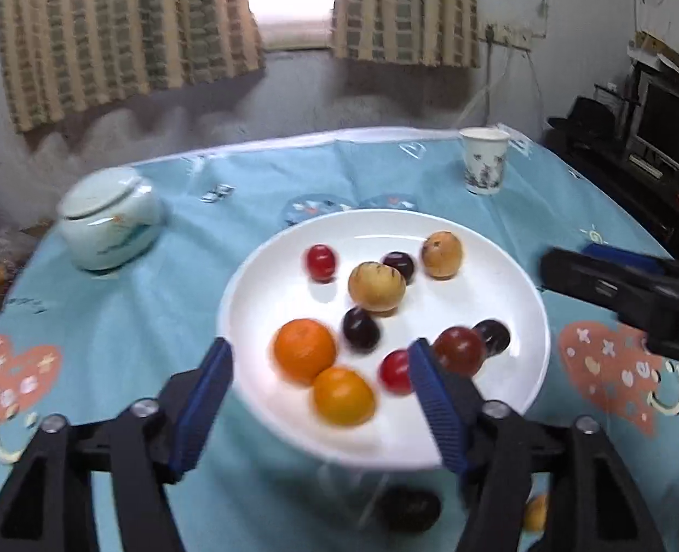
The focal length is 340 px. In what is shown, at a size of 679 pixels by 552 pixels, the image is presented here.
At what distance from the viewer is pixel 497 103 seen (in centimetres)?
100.9

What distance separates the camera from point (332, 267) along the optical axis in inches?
11.59

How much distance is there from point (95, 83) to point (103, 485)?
1071 mm

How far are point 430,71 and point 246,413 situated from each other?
109.5 cm

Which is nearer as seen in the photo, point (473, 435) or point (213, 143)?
point (473, 435)

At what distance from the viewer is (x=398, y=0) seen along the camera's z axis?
64.2 cm

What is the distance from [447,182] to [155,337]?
0.41m

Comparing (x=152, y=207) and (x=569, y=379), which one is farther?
(x=152, y=207)

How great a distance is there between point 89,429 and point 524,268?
1.211ft

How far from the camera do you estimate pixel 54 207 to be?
0.91m

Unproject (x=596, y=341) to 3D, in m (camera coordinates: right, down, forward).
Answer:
(0.239, 0.064, 0.241)

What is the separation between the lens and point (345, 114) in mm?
984

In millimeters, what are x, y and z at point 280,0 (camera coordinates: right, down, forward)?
(-158, -792, 719)

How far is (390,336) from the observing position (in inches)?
10.29

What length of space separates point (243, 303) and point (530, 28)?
132.3 cm

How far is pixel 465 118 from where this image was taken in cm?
101.4

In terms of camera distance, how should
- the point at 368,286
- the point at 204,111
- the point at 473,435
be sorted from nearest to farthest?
the point at 473,435
the point at 368,286
the point at 204,111

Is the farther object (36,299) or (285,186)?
(285,186)

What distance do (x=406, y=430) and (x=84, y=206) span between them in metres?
0.37

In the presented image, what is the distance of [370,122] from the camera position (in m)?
1.02

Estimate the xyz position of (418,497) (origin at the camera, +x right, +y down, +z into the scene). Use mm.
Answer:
(45, 123, 154)

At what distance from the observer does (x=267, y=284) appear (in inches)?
11.26

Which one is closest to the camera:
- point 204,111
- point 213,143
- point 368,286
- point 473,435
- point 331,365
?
point 473,435
